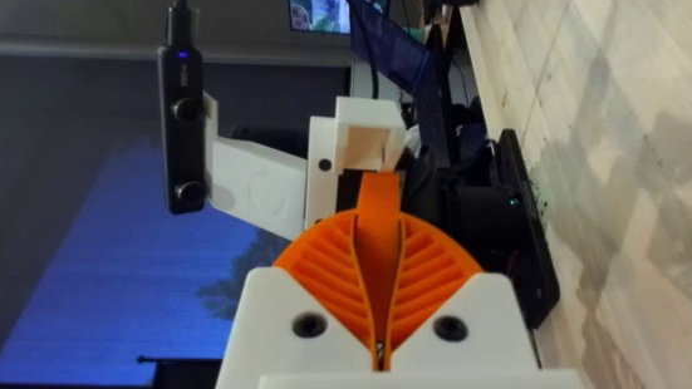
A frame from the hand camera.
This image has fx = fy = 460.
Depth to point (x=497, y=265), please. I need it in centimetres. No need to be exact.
It's about 44 centimetres away.

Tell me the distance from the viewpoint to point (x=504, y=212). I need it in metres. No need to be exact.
0.42 metres or so.

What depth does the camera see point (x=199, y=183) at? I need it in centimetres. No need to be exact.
I'd say 26 centimetres.

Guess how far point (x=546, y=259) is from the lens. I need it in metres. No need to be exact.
0.38 metres, roughly.

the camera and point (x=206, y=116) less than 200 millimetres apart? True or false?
False.

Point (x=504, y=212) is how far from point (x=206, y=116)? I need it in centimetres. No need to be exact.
About 28 centimetres apart.

